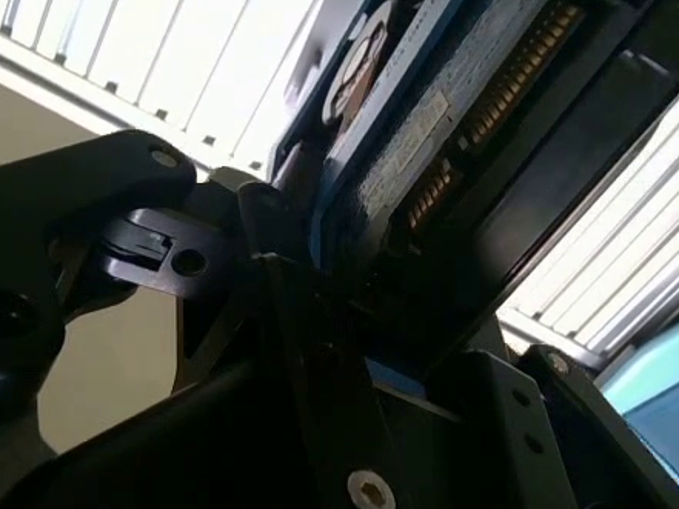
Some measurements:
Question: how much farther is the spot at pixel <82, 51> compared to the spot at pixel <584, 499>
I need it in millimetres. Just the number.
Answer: 327

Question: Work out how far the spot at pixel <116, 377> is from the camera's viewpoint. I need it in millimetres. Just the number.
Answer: 1384

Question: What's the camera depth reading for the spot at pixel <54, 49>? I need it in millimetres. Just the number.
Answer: 432

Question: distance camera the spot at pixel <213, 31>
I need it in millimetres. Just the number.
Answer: 420

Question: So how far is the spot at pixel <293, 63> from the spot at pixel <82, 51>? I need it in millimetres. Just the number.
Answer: 154

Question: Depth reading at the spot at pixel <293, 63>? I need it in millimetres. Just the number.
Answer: 430

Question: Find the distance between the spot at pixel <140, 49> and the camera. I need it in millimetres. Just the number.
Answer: 430

